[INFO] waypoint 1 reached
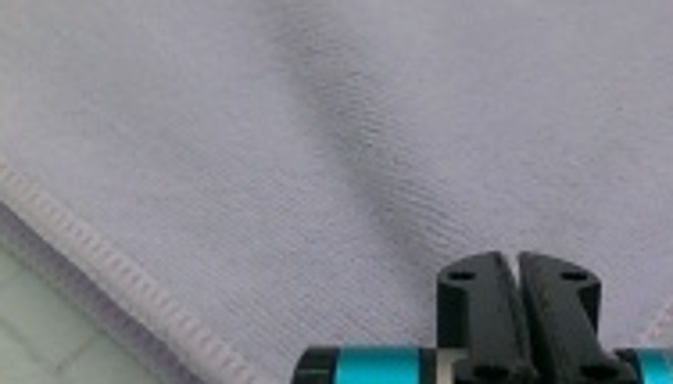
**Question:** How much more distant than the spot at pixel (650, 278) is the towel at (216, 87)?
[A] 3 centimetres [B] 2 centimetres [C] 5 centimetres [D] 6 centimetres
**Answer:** [C] 5 centimetres

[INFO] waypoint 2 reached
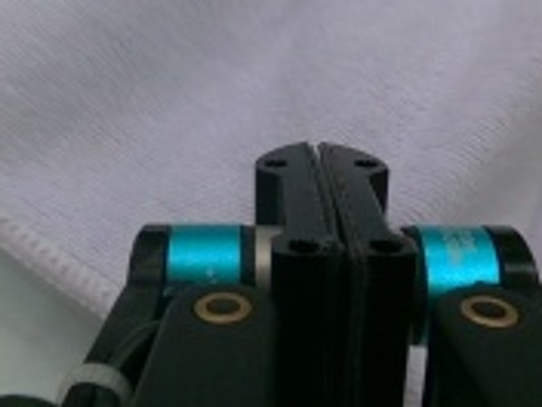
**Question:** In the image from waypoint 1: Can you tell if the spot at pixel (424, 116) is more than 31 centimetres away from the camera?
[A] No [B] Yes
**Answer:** [A] No

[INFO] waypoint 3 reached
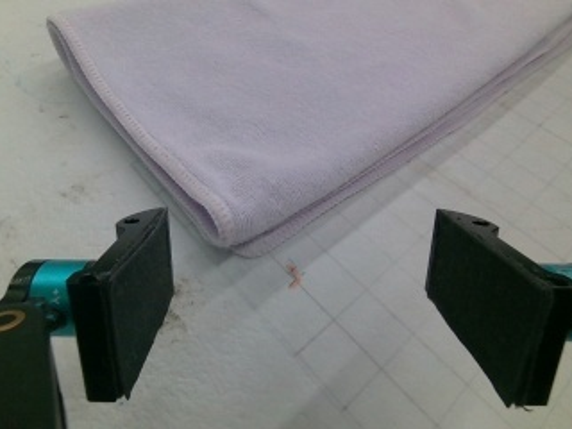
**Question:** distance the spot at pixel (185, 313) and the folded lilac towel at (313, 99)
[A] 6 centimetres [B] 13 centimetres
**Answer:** [B] 13 centimetres

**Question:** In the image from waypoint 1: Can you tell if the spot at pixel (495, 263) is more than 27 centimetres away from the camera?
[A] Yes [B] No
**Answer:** [B] No

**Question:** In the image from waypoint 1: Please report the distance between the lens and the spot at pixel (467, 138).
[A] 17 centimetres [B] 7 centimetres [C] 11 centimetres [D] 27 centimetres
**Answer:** [A] 17 centimetres

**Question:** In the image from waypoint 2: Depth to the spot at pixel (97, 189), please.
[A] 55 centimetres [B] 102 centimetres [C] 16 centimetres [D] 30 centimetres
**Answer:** [C] 16 centimetres

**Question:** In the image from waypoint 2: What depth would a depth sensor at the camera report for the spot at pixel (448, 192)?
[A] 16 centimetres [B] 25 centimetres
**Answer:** [A] 16 centimetres

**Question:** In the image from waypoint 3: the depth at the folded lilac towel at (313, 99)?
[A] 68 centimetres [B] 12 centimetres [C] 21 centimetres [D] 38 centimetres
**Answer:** [C] 21 centimetres

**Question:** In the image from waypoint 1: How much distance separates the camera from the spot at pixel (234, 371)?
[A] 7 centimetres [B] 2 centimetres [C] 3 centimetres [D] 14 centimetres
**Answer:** [D] 14 centimetres

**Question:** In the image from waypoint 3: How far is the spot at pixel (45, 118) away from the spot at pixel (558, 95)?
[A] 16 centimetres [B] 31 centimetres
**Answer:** [B] 31 centimetres

